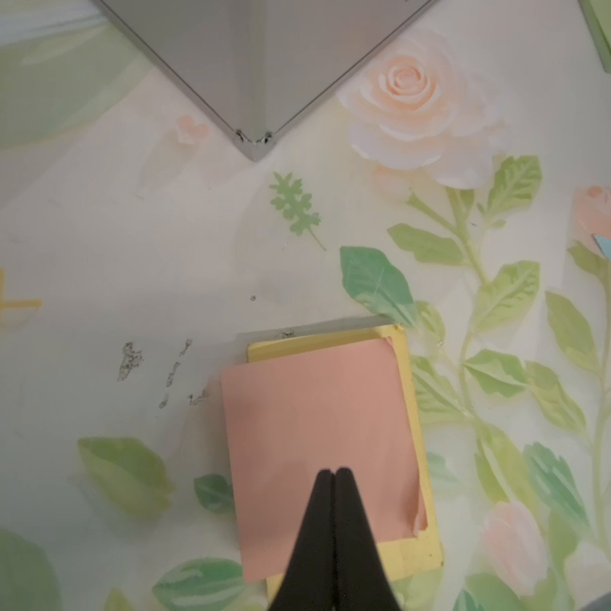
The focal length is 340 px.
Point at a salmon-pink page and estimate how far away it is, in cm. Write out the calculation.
Position in the image: (316, 408)
Edge pixels: (232, 476), (412, 441)
Apparent span = √((412 - 232)² + (476 - 441)²) = 183 px
Real span ≈ 7.5 cm
Depth = focal length × real span / apparent span = 340 × 7.5 / 183 = 13.9 cm
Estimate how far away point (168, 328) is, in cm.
16.1
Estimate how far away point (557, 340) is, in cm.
20.1
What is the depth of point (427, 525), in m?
0.14
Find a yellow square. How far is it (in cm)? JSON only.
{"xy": [408, 556], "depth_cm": 15.1}
